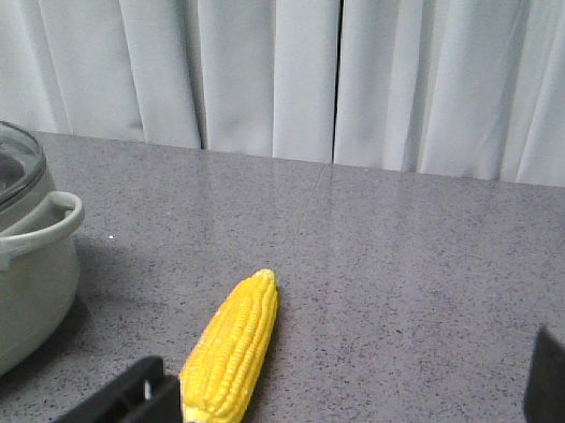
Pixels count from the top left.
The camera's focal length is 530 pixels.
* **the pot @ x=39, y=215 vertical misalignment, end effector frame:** 1.5 inches down
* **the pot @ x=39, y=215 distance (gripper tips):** 13.2 inches
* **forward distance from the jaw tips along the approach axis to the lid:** 12.1 inches
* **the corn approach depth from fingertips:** 8.0 inches
